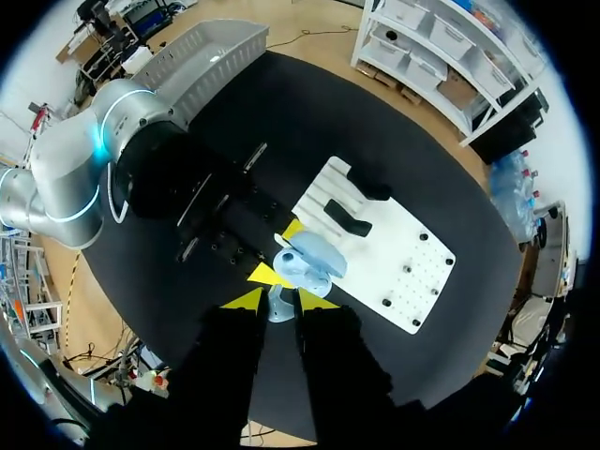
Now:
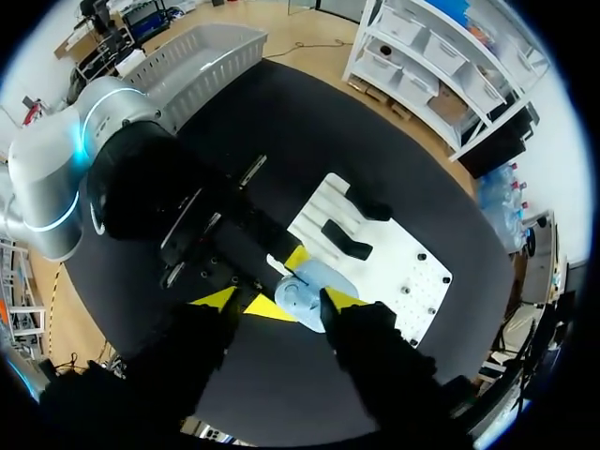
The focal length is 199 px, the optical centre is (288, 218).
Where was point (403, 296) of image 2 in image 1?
[405, 275]
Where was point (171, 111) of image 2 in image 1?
[181, 106]
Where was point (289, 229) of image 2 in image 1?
[294, 209]
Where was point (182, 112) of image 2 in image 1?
[192, 106]
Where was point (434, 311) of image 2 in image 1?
[437, 292]
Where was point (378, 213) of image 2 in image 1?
[378, 193]
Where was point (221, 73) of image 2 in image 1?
[227, 67]
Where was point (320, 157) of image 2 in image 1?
[323, 142]
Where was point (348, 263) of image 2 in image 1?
[350, 240]
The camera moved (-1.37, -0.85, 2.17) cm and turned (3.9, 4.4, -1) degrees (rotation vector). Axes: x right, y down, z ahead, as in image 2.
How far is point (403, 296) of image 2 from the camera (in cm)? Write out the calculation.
Match in image 1: (405, 275)
Lens distortion: too large to triangulate
Depth ≈ 24.8 cm
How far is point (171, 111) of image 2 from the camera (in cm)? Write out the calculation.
Match in image 1: (181, 106)
Lens distortion: too large to triangulate
Depth ≈ 24.2 cm
